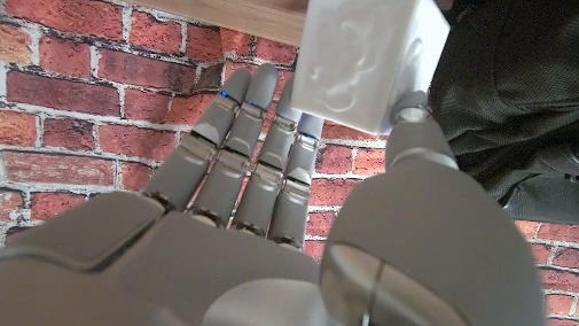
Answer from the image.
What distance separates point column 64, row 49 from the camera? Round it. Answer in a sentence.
The camera depth at point column 64, row 49 is 45 cm.
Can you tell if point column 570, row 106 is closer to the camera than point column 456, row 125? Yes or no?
yes
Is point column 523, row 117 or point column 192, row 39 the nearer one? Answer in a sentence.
The nearer to the camera, of point column 523, row 117 and point column 192, row 39, is point column 523, row 117.
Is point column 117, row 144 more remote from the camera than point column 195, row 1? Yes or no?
yes
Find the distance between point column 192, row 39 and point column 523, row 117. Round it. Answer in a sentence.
Point column 192, row 39 and point column 523, row 117 are 51 cm apart.
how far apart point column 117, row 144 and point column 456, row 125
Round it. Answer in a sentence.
Between point column 117, row 144 and point column 456, row 125, the distance is 57 cm.
